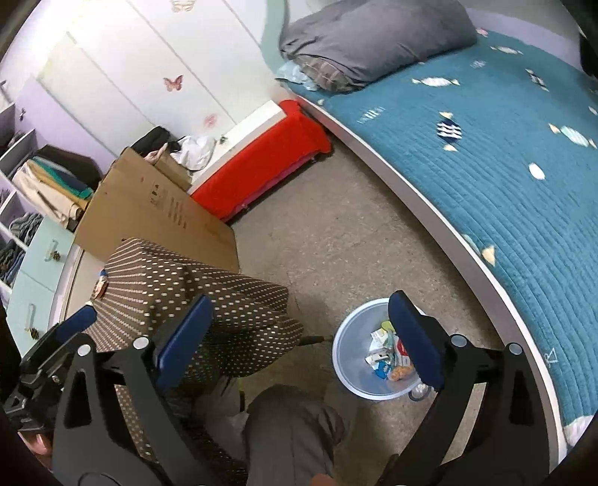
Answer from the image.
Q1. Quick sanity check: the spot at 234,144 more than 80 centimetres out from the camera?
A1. Yes

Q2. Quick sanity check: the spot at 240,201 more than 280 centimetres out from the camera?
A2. No

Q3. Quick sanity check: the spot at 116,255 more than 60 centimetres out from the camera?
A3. No

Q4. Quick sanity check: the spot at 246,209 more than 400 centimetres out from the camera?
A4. No

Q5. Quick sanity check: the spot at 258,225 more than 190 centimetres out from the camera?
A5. No

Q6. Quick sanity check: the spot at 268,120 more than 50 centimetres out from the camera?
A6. Yes

